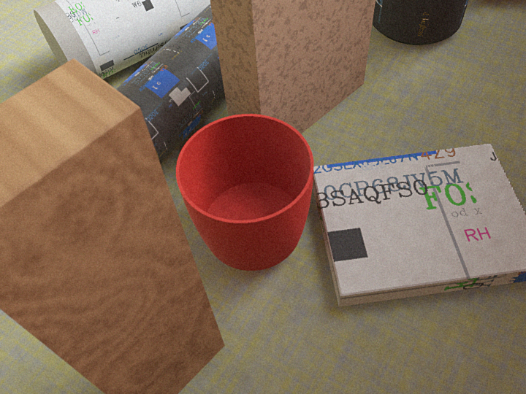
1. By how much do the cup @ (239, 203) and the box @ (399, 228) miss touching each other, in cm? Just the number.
0.9
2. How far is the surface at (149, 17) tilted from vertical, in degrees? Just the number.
26
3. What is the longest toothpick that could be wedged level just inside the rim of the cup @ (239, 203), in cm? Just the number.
6.8
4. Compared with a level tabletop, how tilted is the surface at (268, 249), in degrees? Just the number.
84
